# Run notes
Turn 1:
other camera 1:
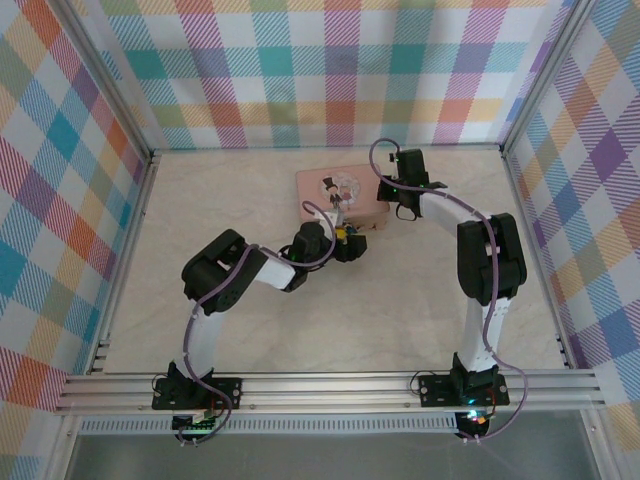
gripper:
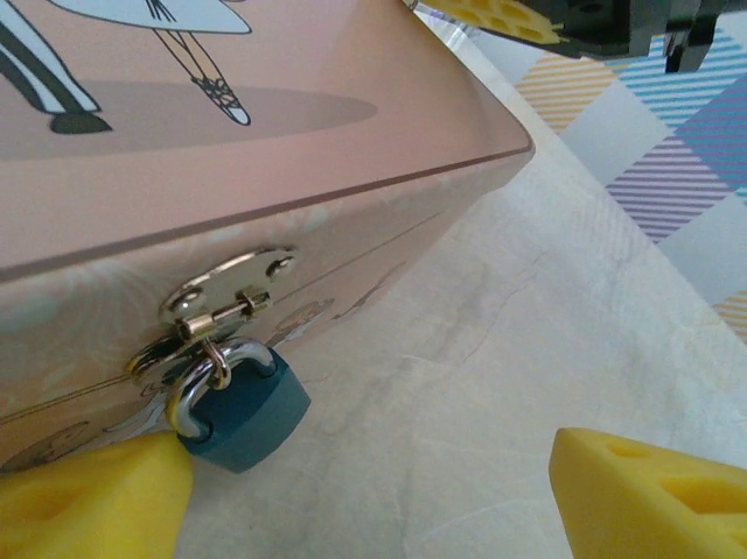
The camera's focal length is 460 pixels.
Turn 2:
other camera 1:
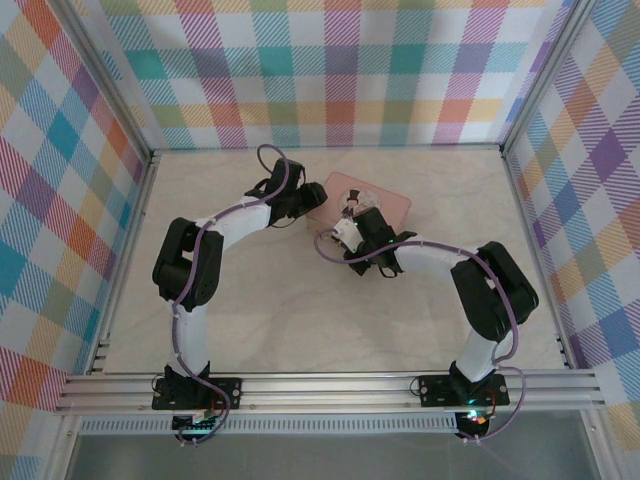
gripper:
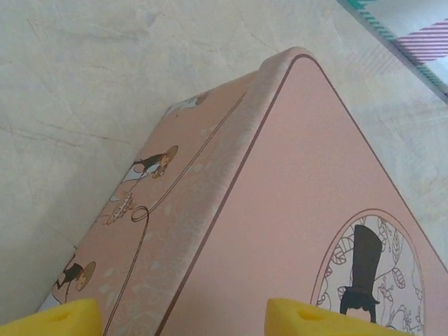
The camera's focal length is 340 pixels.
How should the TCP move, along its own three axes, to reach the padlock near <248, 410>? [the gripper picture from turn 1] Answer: Left 2.3 cm, up 1.2 cm, back 0.0 cm
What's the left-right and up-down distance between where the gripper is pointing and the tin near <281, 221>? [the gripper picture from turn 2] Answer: Right 3.4 cm, up 1.1 cm
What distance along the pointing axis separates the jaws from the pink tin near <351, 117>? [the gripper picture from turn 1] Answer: 2.7 cm
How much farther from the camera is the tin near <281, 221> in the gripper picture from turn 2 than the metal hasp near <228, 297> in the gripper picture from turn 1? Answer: 4.8 cm
